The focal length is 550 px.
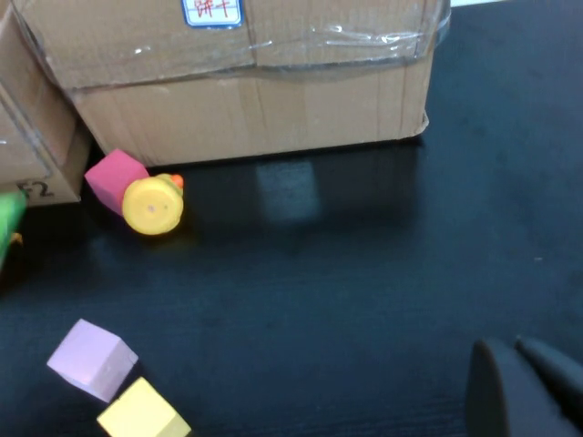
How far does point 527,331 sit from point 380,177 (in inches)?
6.59

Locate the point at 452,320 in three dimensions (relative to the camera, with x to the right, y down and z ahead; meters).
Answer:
(0.112, 0.061, 0.383)

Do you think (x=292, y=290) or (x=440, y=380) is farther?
(x=292, y=290)

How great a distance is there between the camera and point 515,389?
9.3cm

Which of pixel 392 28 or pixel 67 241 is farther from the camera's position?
pixel 67 241

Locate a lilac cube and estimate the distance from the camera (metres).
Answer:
(91, 358), 0.356 metres

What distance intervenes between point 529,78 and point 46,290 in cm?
45.8

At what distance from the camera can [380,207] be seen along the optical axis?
44.6 centimetres

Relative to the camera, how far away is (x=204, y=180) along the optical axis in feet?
1.57

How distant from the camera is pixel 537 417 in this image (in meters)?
0.09

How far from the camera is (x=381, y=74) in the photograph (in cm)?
41.7

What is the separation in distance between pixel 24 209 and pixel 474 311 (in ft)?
1.21

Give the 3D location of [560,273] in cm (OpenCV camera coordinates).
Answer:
(19.2, 3.0, 39.6)

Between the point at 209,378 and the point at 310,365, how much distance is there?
0.226 ft

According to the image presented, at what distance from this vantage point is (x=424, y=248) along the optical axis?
1.375 feet

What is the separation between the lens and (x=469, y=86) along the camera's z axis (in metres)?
0.52

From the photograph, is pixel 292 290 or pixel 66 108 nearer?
pixel 292 290

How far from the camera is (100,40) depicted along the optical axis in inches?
14.87
